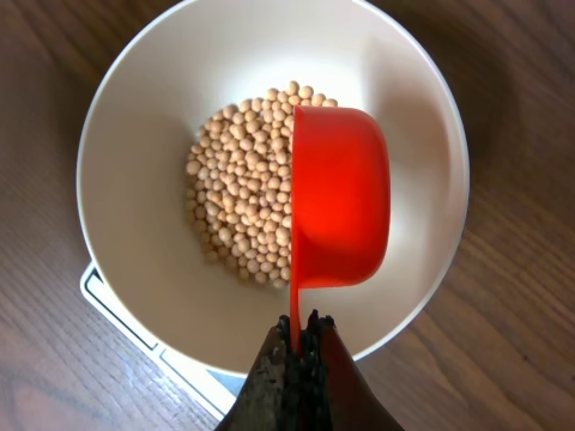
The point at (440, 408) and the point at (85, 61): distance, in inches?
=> 13.6
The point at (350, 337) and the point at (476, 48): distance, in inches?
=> 7.7
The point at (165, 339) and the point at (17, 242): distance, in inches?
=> 7.9
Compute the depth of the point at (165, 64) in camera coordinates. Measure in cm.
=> 18.1
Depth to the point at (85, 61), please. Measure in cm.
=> 28.2
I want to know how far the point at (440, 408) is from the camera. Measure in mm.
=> 253
